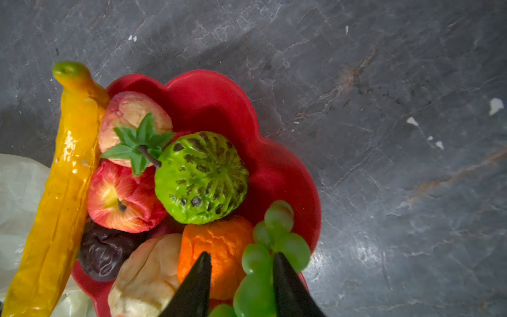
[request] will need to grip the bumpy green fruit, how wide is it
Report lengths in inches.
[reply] 2.5in
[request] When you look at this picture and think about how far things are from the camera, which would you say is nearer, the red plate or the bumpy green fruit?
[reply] The bumpy green fruit
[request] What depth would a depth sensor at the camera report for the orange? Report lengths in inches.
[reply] 5.0in
